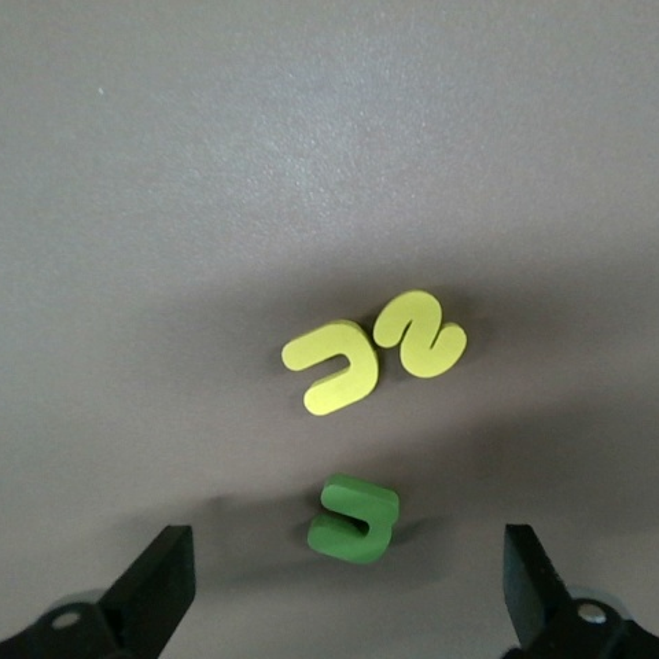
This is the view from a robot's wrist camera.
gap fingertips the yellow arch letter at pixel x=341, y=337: 6.4 centimetres.
